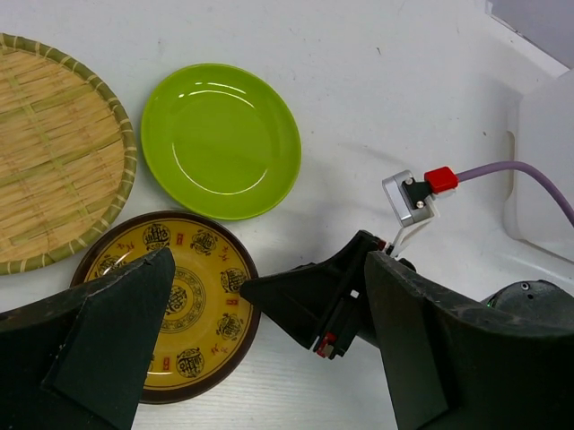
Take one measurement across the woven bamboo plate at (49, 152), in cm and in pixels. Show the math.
Real size ~ 15.7 cm
Edges: (68, 55), (68, 255)
Size in the image = 255 - 55 = 200 px
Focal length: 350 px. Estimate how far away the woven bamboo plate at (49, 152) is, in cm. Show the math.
Distance = focal length * real size / size in the image = 350 * 15.7 / 200 = 27.5 cm
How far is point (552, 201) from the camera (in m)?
0.430
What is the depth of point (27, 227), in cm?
25.3
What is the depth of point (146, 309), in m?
0.122
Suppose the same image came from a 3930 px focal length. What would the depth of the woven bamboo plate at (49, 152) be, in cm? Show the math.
Distance = focal length * real size / size in the image = 3930 * 15.7 / 200 = 308.5 cm
